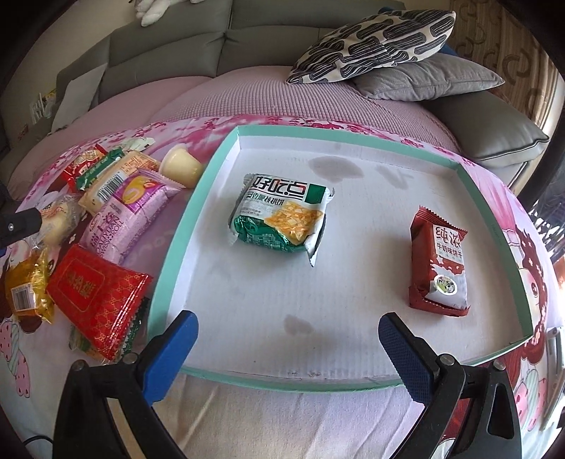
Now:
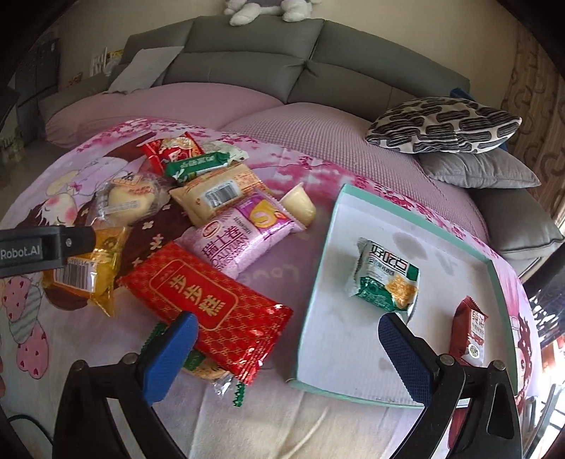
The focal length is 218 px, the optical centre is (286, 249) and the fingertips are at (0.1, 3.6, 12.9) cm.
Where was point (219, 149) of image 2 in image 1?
[122, 146]
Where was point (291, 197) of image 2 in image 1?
[169, 162]
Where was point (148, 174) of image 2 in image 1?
[65, 196]
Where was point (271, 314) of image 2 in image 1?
[130, 285]
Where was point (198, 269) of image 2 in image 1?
[84, 261]
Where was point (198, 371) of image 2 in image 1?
[90, 352]
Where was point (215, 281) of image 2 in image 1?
[93, 267]
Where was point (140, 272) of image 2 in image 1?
[53, 278]
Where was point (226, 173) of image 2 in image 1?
[115, 166]
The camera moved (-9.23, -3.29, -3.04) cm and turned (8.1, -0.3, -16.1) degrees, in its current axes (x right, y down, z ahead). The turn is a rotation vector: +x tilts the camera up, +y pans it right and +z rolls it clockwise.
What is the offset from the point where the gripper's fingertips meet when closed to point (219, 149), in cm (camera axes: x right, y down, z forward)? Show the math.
Same point in image 1: (122, 146)
Lens distortion: too large to triangulate
Depth by eye ≈ 28.4 cm
Right of the camera ≈ -9.7 cm
Down from the camera ≈ -14.6 cm
Offset = (right, down, depth) − fingertips = (-9.7, -14.6, 28.4) − (0.1, 3.6, 12.9) = (-9.8, -18.2, 15.5) cm
Between the fingers? no
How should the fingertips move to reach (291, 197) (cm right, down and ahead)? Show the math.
Same point in image 1: (169, 162)
Lens distortion: too large to triangulate
Depth by eye ≈ 21.8 cm
Right of the camera = (x − centre x) × depth / focal length = (291 − 286) × 21.8 / 218 = 0.5 cm
Down from the camera = (y − centre y) × depth / focal length = (197 − 249) × 21.8 / 218 = -5.2 cm
Offset = (right, down, depth) − fingertips = (0.5, -5.2, 21.8) − (0.1, 3.6, 12.9) = (0.4, -8.8, 8.9) cm
Between the fingers? no
